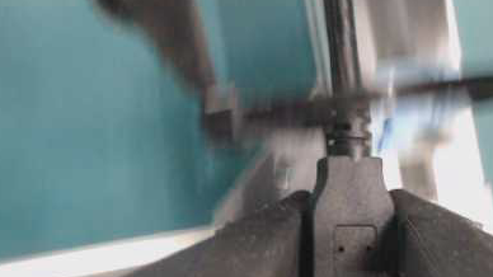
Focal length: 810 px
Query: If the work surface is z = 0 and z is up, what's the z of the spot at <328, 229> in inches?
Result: about 3.0 inches
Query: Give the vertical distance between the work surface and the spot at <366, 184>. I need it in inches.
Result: about 3.0 inches
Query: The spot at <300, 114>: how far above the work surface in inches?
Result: about 3.2 inches
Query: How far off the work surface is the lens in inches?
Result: about 7.9 inches
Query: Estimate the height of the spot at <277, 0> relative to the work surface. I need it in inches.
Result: about 0.0 inches
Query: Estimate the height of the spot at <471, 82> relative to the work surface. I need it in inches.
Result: about 3.0 inches
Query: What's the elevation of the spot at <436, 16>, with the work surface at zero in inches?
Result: about 1.2 inches
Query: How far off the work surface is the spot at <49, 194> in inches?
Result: about 0.0 inches
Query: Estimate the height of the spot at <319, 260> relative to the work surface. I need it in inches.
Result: about 3.0 inches
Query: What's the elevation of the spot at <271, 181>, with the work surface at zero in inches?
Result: about 0.9 inches
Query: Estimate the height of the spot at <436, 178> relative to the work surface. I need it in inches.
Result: about 1.1 inches
